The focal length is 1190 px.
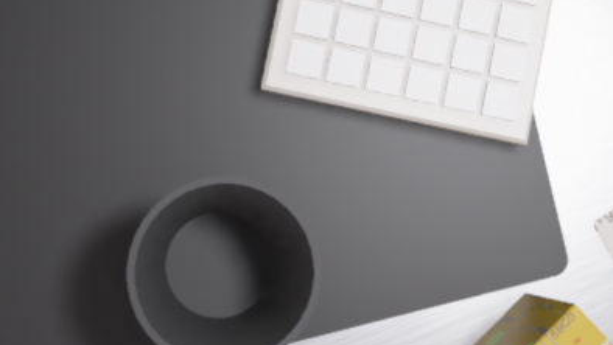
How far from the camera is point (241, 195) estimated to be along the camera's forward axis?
50.9 cm

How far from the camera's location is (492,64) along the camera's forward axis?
1.841ft

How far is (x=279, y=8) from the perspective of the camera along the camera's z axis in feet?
1.822

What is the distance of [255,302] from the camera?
0.558 m

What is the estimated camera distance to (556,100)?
1.915ft

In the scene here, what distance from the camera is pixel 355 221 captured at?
569mm
